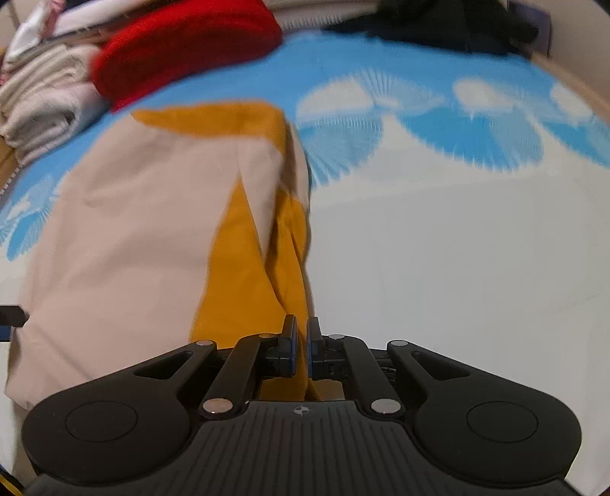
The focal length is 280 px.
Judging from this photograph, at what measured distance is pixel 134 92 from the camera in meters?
0.677

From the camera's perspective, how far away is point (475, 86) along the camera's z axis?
17.05 inches

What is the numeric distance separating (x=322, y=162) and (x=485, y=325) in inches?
10.10

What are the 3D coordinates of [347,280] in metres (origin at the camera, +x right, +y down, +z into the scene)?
(0.037, 0.021, 0.240)

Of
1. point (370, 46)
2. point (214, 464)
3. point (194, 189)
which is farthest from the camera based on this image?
point (370, 46)

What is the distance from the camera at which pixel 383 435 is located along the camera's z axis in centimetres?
4.7

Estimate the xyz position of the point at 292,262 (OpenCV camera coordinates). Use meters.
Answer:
(-0.008, 0.005, 0.214)

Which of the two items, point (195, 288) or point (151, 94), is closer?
point (195, 288)

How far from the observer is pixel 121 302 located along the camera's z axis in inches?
6.92

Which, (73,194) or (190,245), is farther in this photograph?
(73,194)

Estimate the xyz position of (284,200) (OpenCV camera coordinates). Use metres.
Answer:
(-0.017, -0.049, 0.251)

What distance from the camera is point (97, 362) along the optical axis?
0.148 m

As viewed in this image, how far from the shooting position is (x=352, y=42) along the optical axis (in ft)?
2.182

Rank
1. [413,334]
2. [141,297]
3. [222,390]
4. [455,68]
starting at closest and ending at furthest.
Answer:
[222,390]
[141,297]
[413,334]
[455,68]

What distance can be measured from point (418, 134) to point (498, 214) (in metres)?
0.164

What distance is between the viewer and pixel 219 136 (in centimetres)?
27.5

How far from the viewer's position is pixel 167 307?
17.3cm

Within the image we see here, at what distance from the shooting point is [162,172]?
0.257m

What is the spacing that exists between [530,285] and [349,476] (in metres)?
0.264

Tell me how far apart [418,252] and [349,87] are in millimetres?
380

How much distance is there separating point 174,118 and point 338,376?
325mm

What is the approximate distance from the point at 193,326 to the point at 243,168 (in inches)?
5.73

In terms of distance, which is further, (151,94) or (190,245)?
(151,94)
